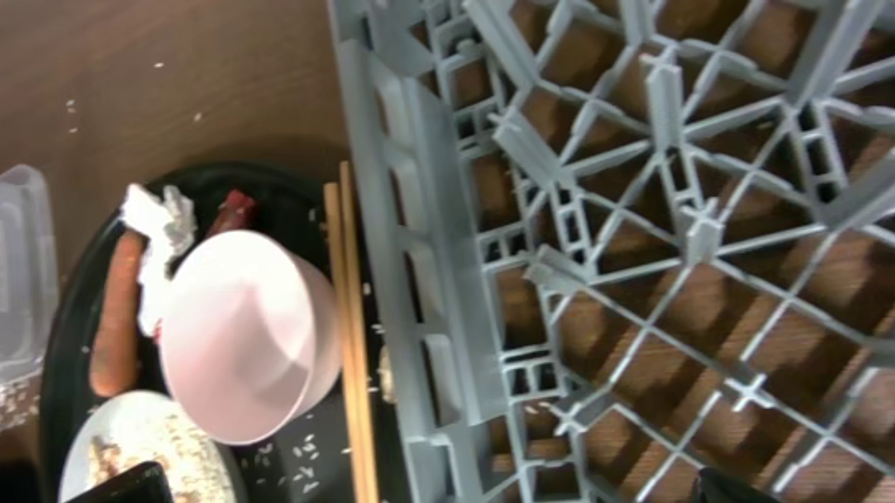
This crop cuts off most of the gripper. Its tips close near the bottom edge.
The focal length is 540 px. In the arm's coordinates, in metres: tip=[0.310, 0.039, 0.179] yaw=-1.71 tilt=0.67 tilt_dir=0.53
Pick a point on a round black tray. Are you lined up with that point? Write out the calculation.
Round black tray: at (288, 215)
Spot straight below the gripper: (592, 396)
Gap right in the image: about -0.190 m
Gap up in the image: about 0.107 m
Image right, in the arm's axes = (cos(yaw), sin(yaw)) = (cos(-1.71), sin(-1.71)) = (-0.139, -0.990)
Image up, in the arm's axes = (-sin(yaw), cos(yaw)) = (0.990, -0.139)
Move = gap right * image right + gap up * image up = -0.190 * (-0.139, -0.990) + 0.107 * (0.990, -0.139) = (0.132, 0.173) m
Goal = tip + move = (0.310, 0.039) + (0.132, 0.173) = (0.442, 0.212) m
Length of the move = sqrt(0.132^2 + 0.173^2) = 0.218 m
Lined up (within 0.02 m)? 0.218 >= 0.02, so no
